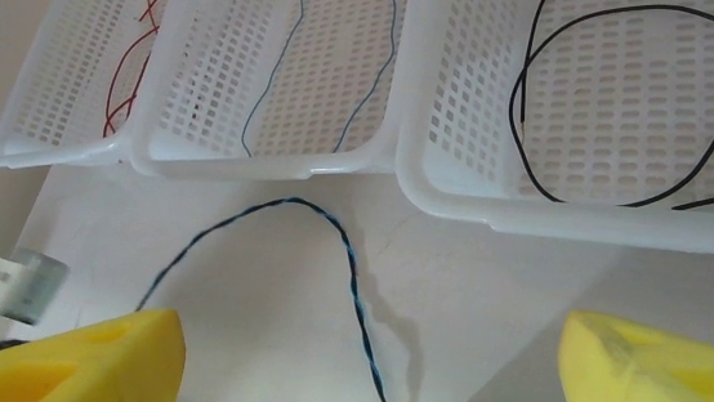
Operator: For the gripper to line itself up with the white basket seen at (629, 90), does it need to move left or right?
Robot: right
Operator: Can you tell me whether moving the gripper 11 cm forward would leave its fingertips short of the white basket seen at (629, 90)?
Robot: yes
